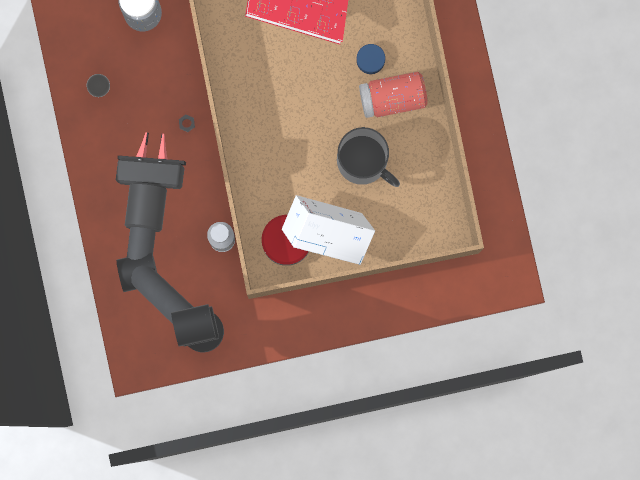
Work out how far the cylinder @ x=370, y=59 is from the camera's viewpoint. Measure in cm. Return JSON. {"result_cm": 401}
How far off is the jar @ x=393, y=95 from whoever took this picture? Measure in cm. Return JSON. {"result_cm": 397}
Find the depth of the bottle @ x=221, y=236. Measure in cm. Return JSON. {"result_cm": 389}
Point x=48, y=309 further away than the mug @ x=364, y=157? Return JSON. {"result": true}
I'd like the distance from the camera to point x=487, y=24. Measure in cm. Return JSON. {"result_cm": 494}
